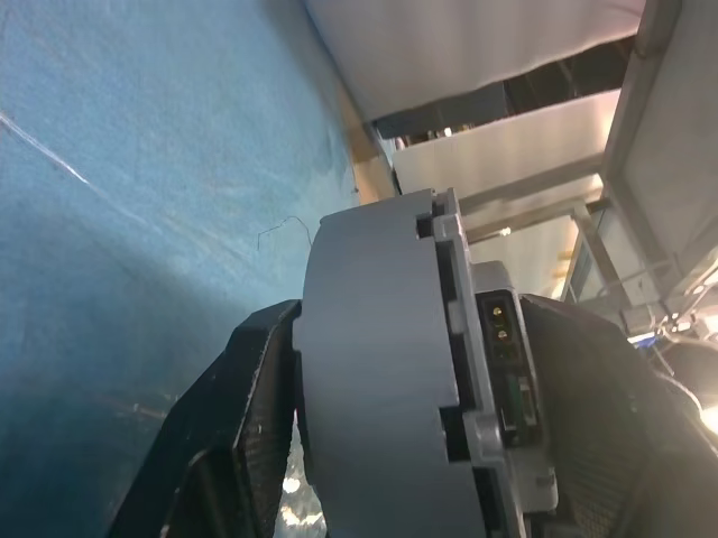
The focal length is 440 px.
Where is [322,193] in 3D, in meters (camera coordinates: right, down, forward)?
(-0.034, -0.065, 0.361)

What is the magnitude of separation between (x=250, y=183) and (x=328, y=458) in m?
0.18

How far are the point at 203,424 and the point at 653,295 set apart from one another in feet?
3.15

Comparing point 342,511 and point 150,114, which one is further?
point 150,114

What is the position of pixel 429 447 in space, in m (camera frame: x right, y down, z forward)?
(0.010, 0.028, 0.071)

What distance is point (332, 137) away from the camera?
1.531ft

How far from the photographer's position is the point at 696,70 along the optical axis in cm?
54.1

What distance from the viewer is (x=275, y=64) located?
0.34 metres

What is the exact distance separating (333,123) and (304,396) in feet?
1.50

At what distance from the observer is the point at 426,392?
0.07 meters

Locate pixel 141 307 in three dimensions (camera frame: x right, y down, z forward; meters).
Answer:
(-0.065, 0.010, 0.128)

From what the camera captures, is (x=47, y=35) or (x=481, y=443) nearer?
(x=481, y=443)

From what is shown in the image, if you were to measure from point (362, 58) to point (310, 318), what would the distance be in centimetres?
60.6

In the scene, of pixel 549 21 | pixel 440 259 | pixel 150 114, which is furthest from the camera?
pixel 549 21

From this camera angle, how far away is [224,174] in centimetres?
20.7

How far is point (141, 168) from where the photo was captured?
14.8 cm

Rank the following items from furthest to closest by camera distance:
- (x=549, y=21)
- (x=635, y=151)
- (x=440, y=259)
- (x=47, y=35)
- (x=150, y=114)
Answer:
(x=635, y=151) > (x=549, y=21) > (x=150, y=114) > (x=47, y=35) > (x=440, y=259)

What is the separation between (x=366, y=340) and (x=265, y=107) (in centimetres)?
25.0

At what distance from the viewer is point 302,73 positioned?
1.350 feet

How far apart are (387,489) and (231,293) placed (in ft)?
0.42

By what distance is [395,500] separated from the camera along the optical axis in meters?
0.07

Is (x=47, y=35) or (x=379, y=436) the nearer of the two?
(x=379, y=436)

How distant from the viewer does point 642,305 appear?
84.7 cm
